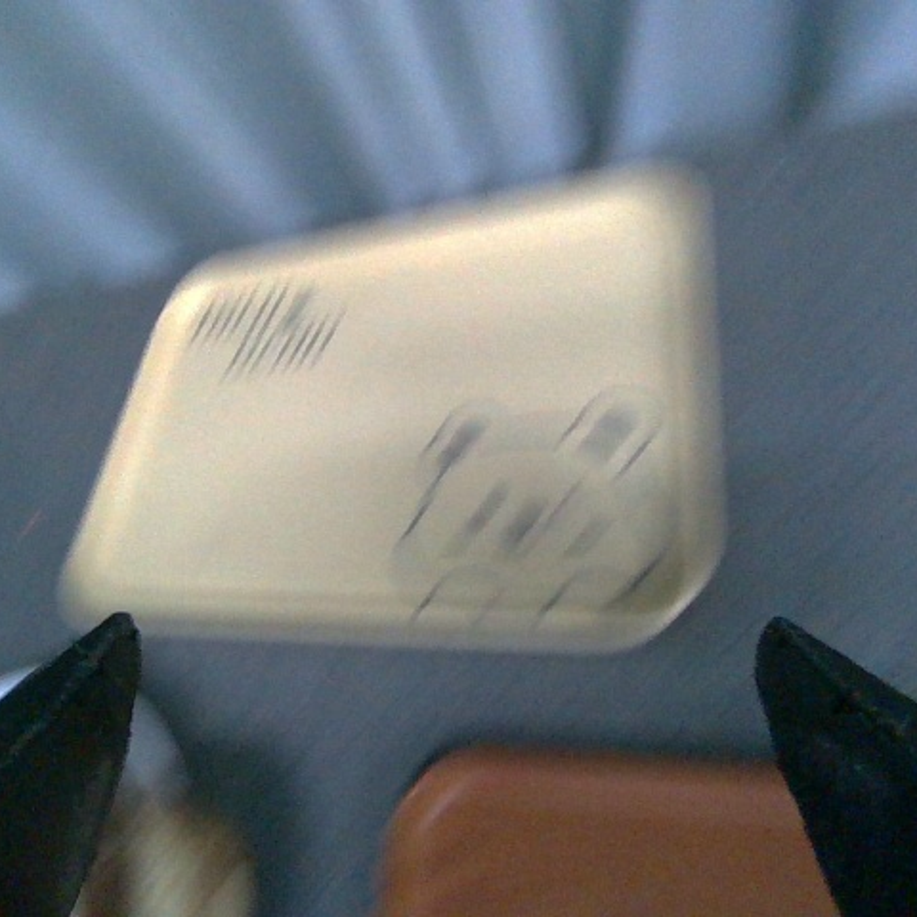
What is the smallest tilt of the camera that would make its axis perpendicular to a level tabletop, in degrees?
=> 35
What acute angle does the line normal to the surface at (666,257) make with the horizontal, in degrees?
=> 86
